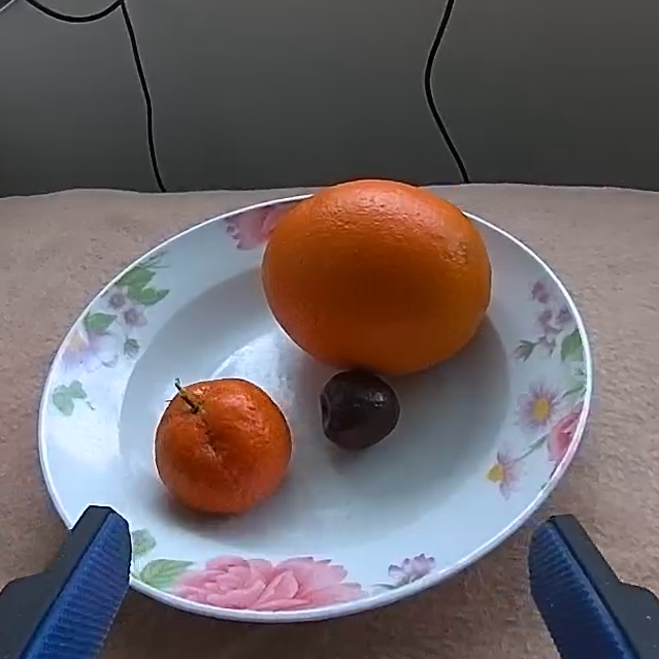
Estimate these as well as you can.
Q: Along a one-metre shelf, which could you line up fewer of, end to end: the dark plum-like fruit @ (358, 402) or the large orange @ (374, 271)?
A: the large orange
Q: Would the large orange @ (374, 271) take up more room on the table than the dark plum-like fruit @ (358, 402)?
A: yes
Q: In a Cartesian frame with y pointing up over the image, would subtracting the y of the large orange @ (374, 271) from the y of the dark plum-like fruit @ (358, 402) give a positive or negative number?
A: negative
